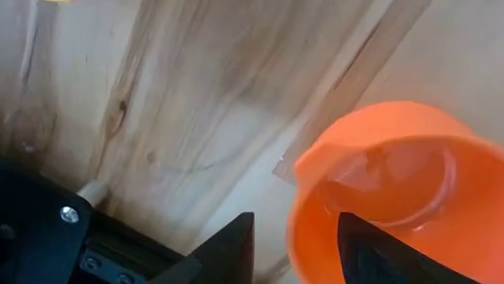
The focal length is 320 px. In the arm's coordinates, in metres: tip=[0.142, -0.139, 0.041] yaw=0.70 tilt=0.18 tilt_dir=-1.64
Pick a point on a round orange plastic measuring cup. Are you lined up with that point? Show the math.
Round orange plastic measuring cup: pixel (418, 214)
Going straight down, the gripper lands at: (301, 221)
Gap right in the picture ≈ 0.056 m
Gap up in the picture ≈ -0.025 m, after correcting for the viewing angle (in raw pixels, the point is above the landing spot)
Picture right, in the arm's axes = (cos(yaw), sin(yaw)) = (cos(0.70), sin(0.70)) = (0.765, 0.644)
Picture up, in the arm's axes = (-sin(yaw), cos(yaw)) = (-0.644, 0.765)
Move = gap right × picture right + gap up × picture up = 0.056 × (0.765, 0.644) + (-0.025) × (-0.644, 0.765) = (0.059, 0.017) m
New position = tip + move = (0.142, -0.139) + (0.059, 0.017) = (0.201, -0.122) m
Distance to move = √(0.059² + 0.017²) = 0.061 m
Lined up (within 0.02 m)? 0.061 ≥ 0.02, so no
